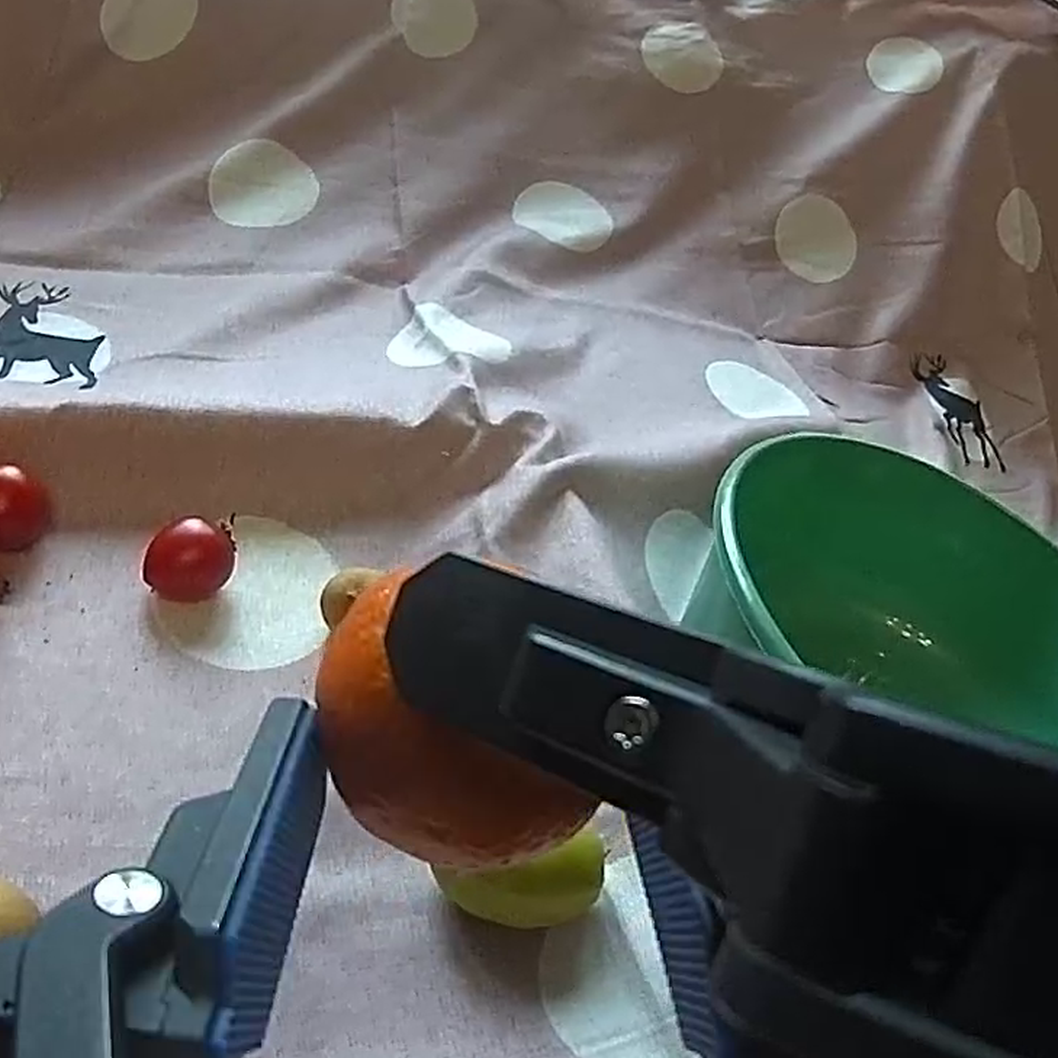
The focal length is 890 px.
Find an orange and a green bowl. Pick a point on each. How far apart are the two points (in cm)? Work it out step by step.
Orange: pixel (453, 800), depth ≈ 10.2 cm
Green bowl: pixel (856, 558), depth ≈ 34.3 cm
Offset across the image ≈ 15.7 cm
Depth offset = 34.3 − 10.2 = 24.1 cm
Total distance = √(offset across the image² + depth offset²) = √(15.7² + 24.1²) = 28.8 cm
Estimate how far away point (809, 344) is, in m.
0.579
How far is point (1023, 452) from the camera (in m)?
0.572
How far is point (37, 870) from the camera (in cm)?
19.7
